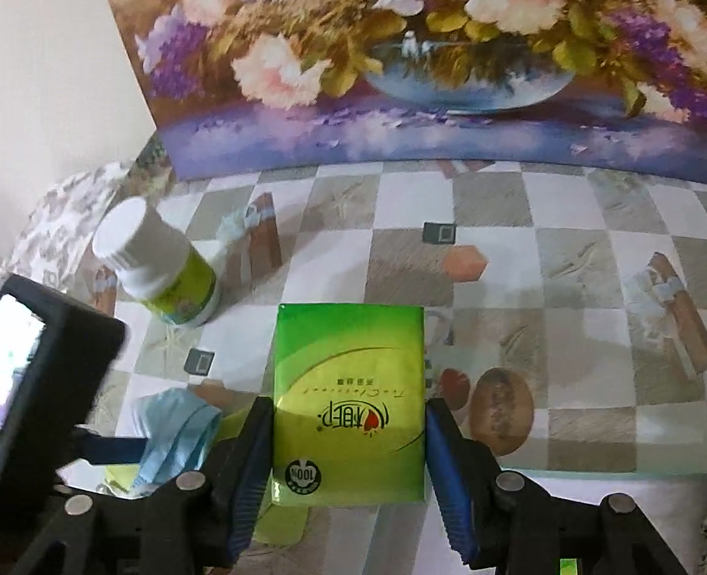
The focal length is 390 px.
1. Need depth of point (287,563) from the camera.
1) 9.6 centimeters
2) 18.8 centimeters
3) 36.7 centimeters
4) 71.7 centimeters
2)
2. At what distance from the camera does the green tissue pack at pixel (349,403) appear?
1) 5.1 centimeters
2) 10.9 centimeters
2)
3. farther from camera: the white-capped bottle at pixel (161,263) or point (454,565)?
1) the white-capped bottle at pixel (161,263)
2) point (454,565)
1)
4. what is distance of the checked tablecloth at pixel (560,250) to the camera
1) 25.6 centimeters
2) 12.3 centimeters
1)
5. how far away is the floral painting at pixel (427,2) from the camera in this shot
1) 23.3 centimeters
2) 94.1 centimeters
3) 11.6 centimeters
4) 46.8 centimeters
1)
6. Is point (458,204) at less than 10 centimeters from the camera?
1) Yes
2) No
2)
